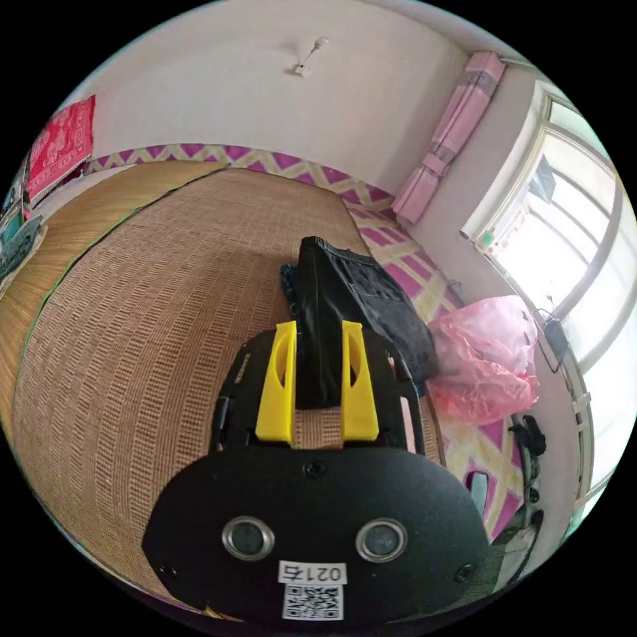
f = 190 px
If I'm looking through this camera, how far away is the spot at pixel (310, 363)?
0.262 m
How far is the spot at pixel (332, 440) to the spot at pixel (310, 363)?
0.120 m
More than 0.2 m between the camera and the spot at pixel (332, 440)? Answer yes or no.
Yes
